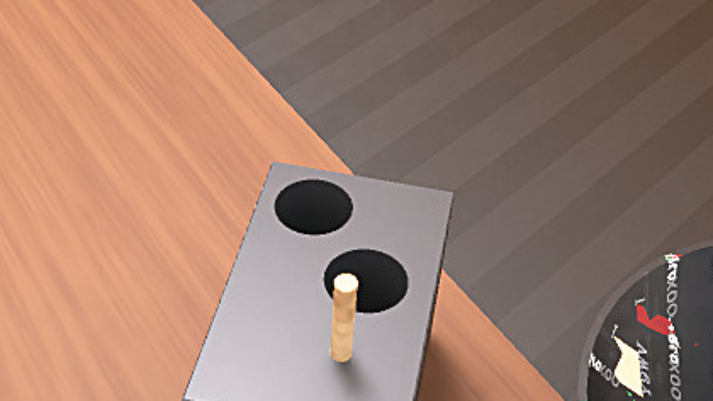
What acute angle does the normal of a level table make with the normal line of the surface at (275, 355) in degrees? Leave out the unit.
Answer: 0
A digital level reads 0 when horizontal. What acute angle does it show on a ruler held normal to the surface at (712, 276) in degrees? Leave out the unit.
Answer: 38
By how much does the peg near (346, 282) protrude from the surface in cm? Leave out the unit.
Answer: 3
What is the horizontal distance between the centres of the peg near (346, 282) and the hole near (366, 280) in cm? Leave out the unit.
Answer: 3
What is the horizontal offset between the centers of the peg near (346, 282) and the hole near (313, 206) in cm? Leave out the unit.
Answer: 6
